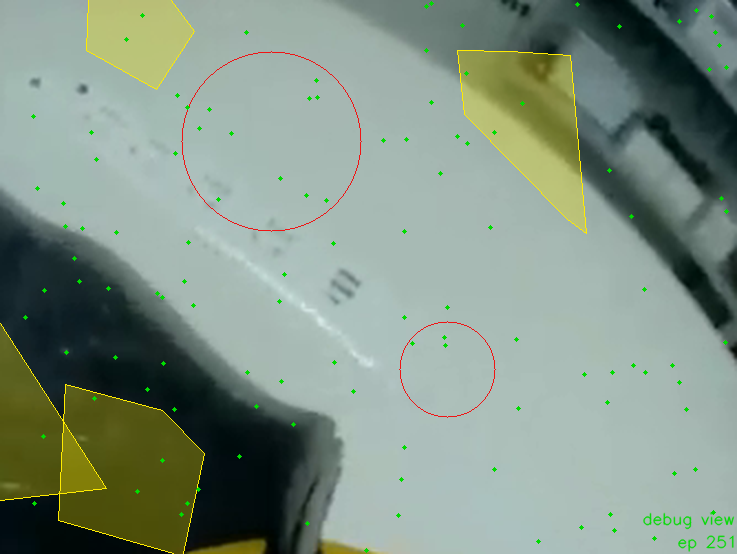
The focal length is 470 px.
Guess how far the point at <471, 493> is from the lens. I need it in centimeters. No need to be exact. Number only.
20

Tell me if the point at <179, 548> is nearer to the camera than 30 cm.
Yes

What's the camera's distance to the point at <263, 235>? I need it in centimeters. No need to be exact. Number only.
24

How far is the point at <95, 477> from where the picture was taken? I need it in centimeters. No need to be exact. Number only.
11

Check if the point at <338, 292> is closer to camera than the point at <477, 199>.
Yes

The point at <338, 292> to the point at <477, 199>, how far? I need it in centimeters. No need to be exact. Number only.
22

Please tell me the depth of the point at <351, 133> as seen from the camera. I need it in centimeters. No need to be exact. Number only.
37

